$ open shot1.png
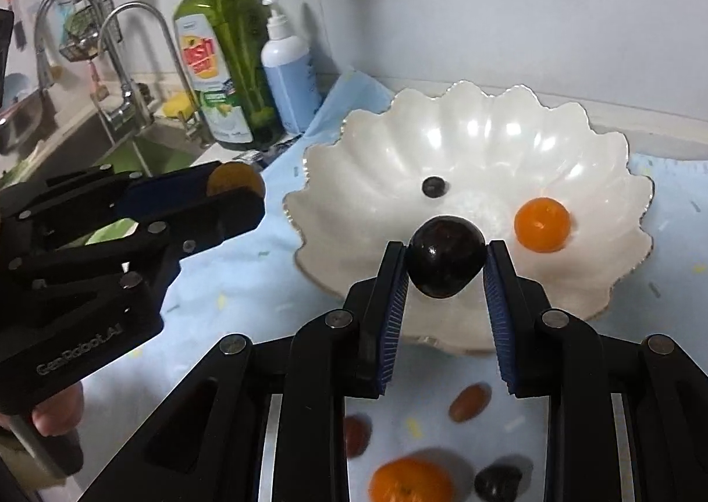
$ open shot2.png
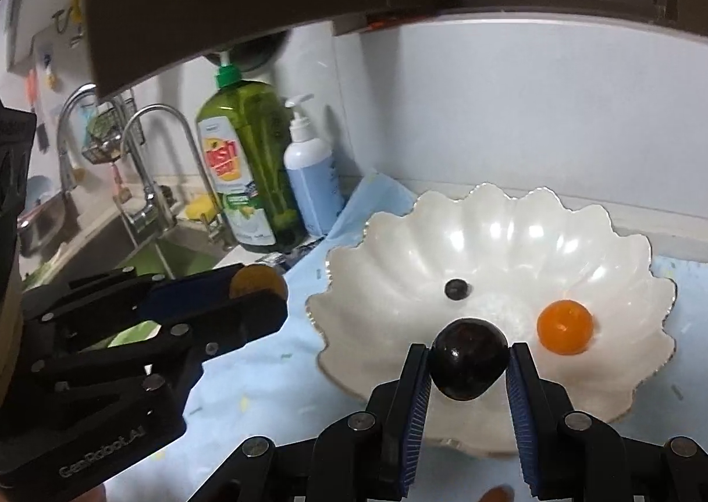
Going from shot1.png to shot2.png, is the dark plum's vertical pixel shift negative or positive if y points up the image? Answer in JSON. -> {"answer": "negative"}
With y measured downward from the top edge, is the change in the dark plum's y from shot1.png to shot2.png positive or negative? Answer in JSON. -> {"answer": "positive"}
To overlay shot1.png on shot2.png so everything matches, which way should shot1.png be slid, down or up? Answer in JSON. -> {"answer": "down"}
